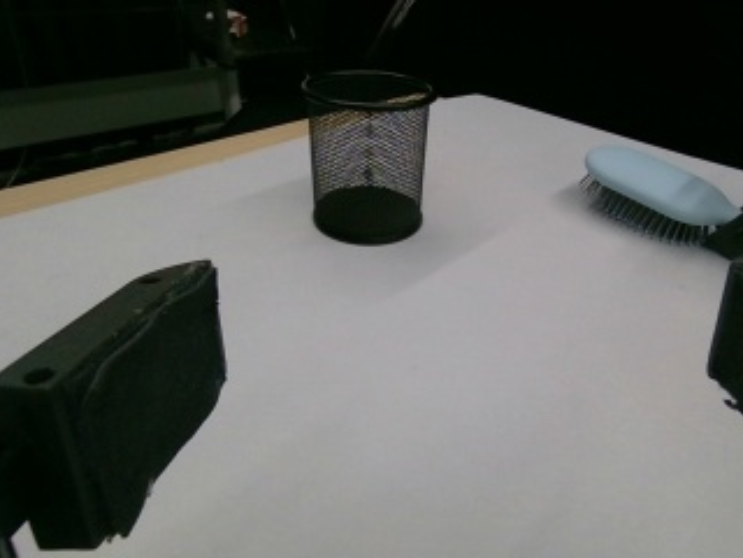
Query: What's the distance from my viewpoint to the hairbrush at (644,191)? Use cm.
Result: 39.2 centimeters
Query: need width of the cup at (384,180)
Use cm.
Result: 7.5 centimeters
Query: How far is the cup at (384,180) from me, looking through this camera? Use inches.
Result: 13.1 inches
